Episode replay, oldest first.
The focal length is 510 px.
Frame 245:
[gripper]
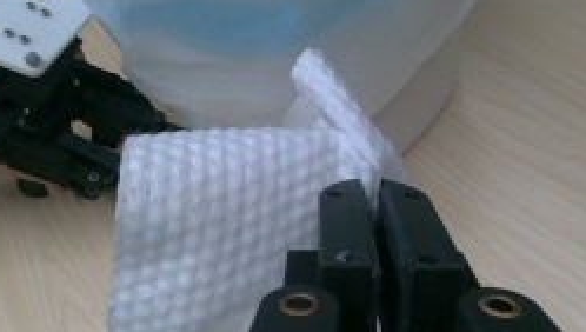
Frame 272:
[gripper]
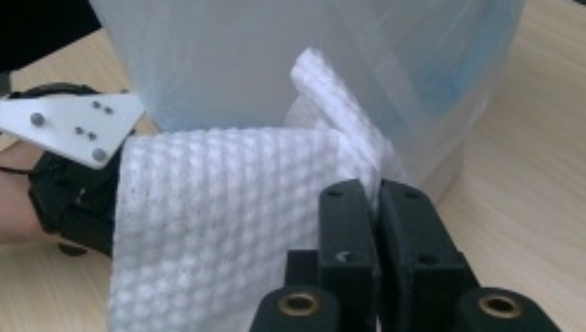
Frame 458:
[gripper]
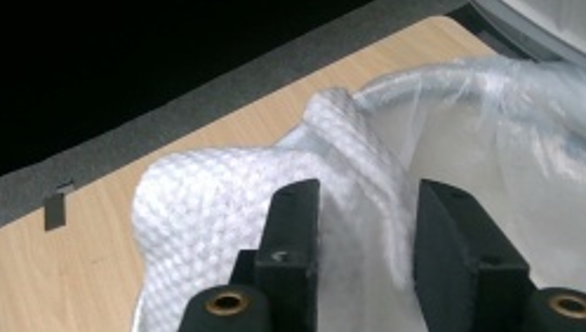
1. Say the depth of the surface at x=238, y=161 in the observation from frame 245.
124 millimeters or so.
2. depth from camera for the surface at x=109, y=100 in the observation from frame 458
The camera is 1289 millimeters from the surface at x=109, y=100 in the observation from frame 458.
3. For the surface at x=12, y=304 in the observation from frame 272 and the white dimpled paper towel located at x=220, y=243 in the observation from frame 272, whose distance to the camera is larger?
The surface at x=12, y=304 in the observation from frame 272 is further away.
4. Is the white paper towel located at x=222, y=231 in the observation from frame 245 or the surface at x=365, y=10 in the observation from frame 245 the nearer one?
That would be the white paper towel located at x=222, y=231 in the observation from frame 245.
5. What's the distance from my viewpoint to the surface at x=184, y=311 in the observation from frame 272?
It's about 126 millimeters away.
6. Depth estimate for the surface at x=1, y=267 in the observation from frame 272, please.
It's roughly 420 millimeters from the lens.
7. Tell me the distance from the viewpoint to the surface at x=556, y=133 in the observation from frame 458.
Somewhere near 211 millimeters.
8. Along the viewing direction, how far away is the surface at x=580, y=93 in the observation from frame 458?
It's about 196 millimeters away.
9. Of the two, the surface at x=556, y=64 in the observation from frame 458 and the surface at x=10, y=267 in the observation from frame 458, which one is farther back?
The surface at x=10, y=267 in the observation from frame 458, by depth.
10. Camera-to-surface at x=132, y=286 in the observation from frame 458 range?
476 millimeters, roughly.
